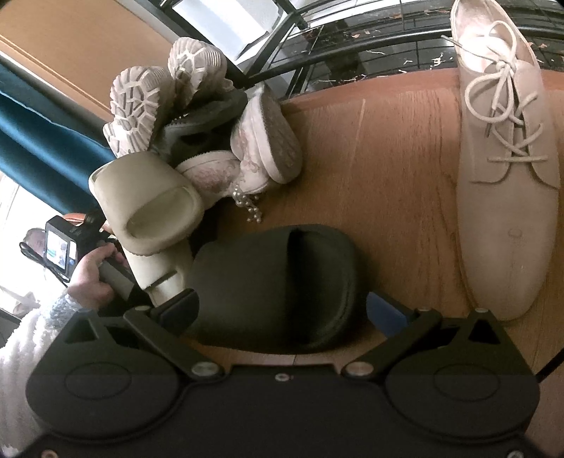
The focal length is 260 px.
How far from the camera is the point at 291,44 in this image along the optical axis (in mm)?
485

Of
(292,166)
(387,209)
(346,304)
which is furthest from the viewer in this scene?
(292,166)

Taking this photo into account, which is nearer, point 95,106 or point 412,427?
point 412,427

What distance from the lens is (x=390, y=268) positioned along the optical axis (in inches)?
7.61

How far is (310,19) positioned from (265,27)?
20.0 cm

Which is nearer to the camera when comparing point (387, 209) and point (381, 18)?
point (387, 209)

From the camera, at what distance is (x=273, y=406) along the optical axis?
45 millimetres

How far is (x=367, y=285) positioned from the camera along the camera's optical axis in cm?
19.5

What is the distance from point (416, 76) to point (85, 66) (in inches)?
28.35

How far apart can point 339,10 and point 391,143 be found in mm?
470

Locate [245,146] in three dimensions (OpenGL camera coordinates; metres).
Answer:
(-0.039, 0.086, -0.257)

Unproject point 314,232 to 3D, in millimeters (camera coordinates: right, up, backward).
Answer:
(25, -1, -216)

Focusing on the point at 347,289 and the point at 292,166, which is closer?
the point at 347,289

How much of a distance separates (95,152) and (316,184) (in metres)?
0.693

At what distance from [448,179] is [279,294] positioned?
0.551ft

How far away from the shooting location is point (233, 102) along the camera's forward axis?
268mm

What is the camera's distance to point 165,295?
28.6 cm

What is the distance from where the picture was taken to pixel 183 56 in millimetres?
264

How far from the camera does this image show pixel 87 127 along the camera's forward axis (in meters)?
0.536

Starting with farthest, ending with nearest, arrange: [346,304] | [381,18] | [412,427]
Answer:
[381,18] → [346,304] → [412,427]

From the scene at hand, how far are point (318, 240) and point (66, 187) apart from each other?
0.802 meters

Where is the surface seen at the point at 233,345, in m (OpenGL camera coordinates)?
(-0.042, -0.096, -0.202)

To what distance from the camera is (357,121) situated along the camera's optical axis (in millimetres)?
275
